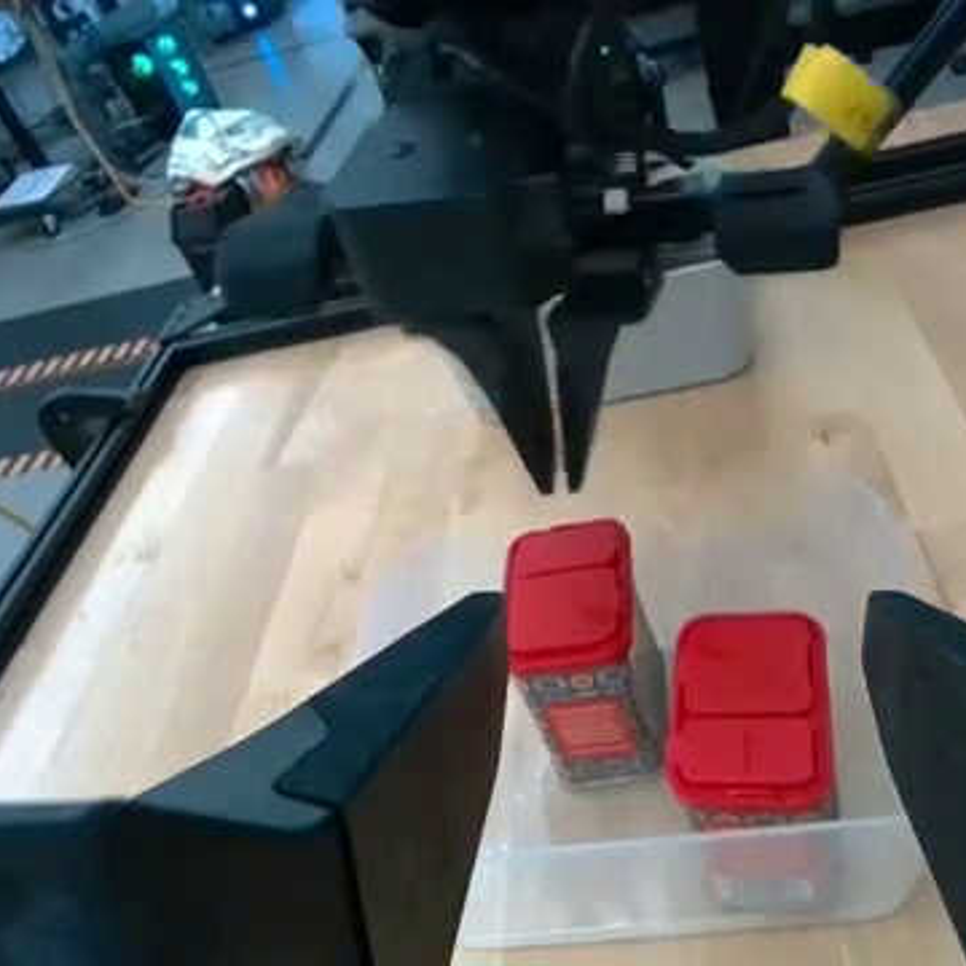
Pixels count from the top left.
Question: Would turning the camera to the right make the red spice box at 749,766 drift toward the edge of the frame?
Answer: no

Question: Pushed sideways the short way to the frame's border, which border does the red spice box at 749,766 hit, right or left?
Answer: right

